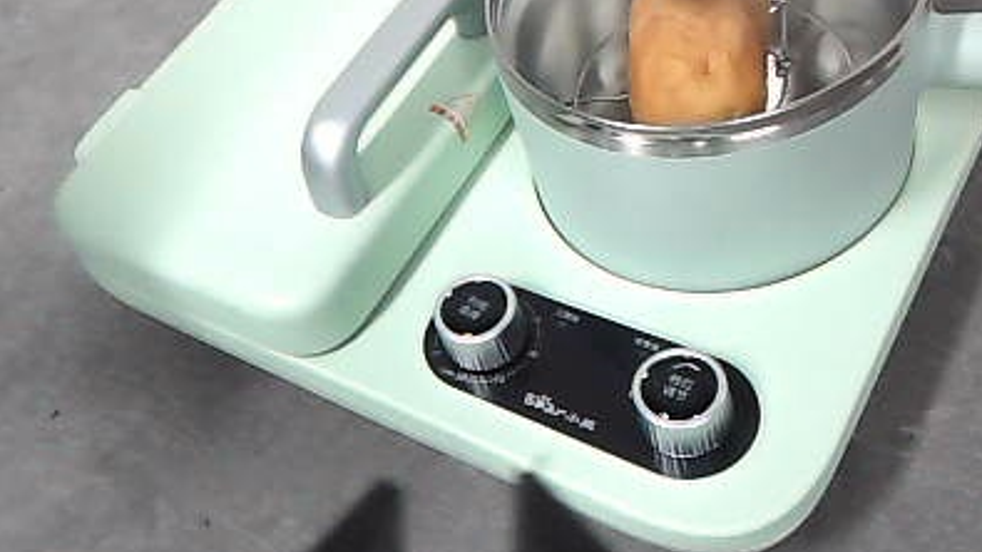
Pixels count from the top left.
<question>Would the robot find the knob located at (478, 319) narrow enough for its fingers, which open to 15 millimeters?
A) Yes B) No</question>
<answer>B</answer>
<question>On the screen, to get to the knob, which vertical direction does the orange-brown potato need to take?
A) down B) up</question>
<answer>A</answer>
<question>Toward the orange-brown potato: must the knob shift left or right in the frame?
A) left B) right</question>
<answer>B</answer>
